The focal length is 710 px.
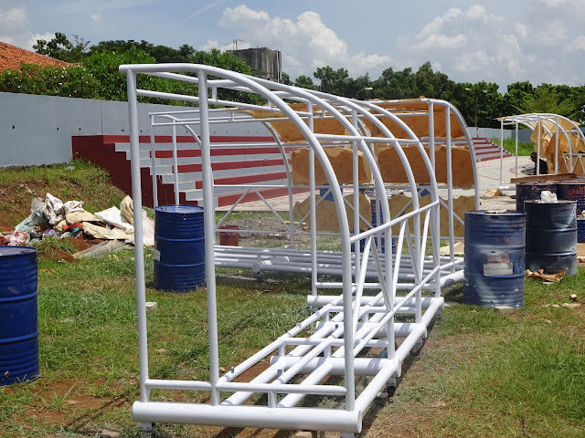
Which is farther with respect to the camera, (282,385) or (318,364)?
(318,364)

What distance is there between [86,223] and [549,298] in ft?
25.6

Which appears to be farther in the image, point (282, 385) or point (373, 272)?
point (373, 272)

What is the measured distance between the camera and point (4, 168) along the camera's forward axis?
14062 millimetres

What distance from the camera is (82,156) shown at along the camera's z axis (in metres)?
16.2

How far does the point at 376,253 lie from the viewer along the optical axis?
4613 mm

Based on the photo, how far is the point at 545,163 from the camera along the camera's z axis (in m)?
24.3

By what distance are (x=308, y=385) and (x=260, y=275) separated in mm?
5281

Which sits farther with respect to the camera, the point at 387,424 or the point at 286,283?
the point at 286,283

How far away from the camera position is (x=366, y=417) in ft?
15.1

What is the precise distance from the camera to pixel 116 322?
6.98 m

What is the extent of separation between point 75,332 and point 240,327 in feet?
5.06

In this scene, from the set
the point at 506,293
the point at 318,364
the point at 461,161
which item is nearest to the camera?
the point at 318,364

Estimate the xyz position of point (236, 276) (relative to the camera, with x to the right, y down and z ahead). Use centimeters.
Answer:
(-77, 79, 967)

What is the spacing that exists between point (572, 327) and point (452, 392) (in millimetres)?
2305

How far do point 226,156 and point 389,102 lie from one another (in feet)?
43.9

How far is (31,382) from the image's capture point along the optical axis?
538 cm

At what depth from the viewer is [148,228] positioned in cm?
1238

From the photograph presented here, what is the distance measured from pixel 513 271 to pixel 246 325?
2.85 meters

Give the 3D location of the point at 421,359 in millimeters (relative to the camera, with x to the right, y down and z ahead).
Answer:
(1057, 1146, 5801)

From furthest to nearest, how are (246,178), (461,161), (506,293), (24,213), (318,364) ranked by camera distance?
(246,178) → (24,213) → (461,161) → (506,293) → (318,364)

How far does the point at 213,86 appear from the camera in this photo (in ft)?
17.1

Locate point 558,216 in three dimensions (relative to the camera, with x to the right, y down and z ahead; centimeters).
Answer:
(317, -3, 848)
